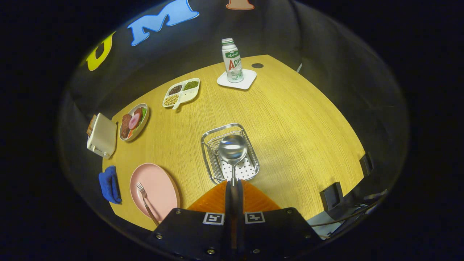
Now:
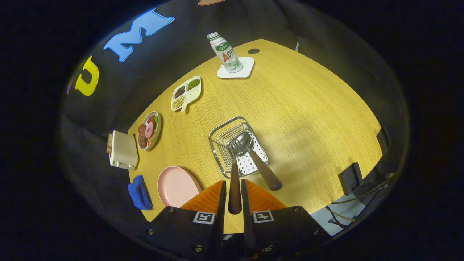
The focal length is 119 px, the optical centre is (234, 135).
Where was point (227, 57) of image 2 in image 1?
[232, 65]
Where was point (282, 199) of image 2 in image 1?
hidden
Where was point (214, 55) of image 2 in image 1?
[221, 61]
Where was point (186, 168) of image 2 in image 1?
[165, 168]
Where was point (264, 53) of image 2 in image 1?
[267, 69]
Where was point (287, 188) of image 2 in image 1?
hidden
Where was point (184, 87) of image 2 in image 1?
[181, 86]
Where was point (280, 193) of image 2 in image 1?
hidden
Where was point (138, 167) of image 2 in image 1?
[113, 157]
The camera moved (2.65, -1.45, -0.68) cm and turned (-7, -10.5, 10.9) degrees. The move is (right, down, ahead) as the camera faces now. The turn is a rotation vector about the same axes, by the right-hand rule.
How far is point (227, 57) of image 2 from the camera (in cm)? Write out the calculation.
In image 1: (232, 65)
Lens distortion: too large to triangulate
Depth by eye ~ 30.8 cm
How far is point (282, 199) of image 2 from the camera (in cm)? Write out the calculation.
In image 1: hidden, so can't triangulate
Depth by eye ~ 22.1 cm
